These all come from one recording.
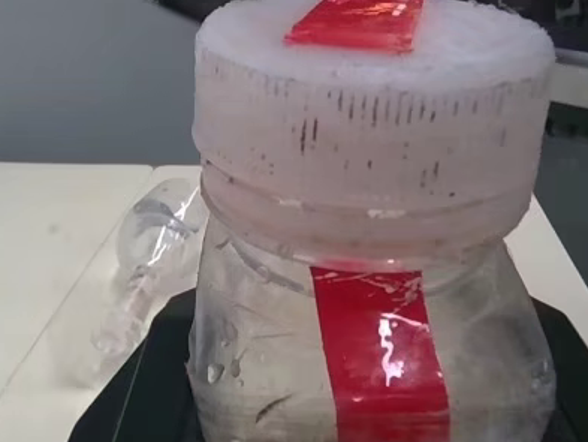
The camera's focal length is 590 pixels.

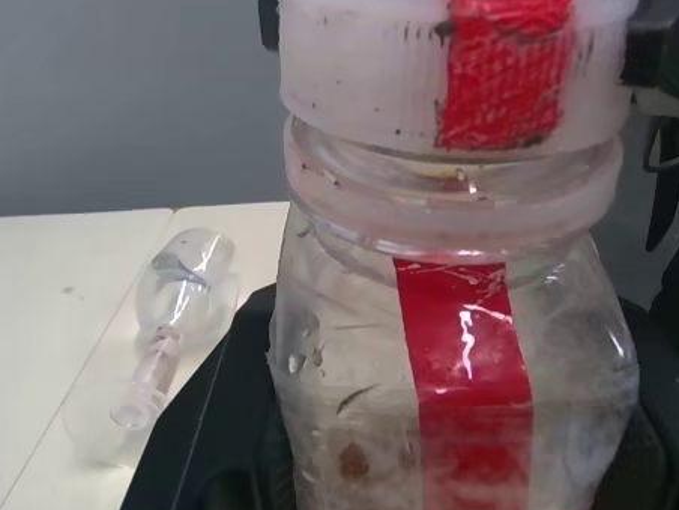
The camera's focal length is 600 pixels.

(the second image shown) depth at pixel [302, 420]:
6.3 cm.
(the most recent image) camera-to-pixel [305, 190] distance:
6.3 cm.
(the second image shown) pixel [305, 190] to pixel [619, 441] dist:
4.4 cm.
